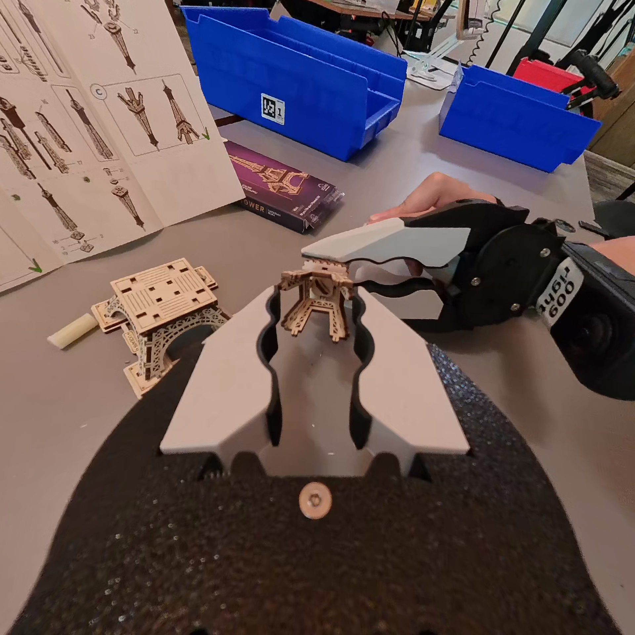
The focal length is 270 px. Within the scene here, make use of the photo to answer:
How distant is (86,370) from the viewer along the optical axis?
0.547ft

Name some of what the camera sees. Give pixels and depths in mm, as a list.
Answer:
- short white stick (72,331): 171 mm
- purple kit box (285,192): 298 mm

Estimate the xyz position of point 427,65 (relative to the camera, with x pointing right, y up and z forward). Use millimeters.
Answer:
(404, 925, 977)

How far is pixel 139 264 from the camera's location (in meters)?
0.223

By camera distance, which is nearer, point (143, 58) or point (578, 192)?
point (143, 58)

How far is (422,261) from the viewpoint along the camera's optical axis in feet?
0.552

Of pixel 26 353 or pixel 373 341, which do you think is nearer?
pixel 373 341

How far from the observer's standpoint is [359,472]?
6.43 inches

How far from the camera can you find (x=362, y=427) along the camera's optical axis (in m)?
0.073

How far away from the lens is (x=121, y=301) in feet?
0.523

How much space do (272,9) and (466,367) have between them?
3573mm

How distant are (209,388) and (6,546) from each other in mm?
140

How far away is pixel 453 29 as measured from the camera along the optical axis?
166.28 inches

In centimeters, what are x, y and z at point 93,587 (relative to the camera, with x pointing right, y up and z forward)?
(-3.4, -4.1, 4.0)

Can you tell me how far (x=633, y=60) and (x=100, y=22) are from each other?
4044mm

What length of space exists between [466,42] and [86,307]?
649.1 centimetres

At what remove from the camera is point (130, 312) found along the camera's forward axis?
0.510ft

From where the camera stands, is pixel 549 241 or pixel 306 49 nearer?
pixel 549 241
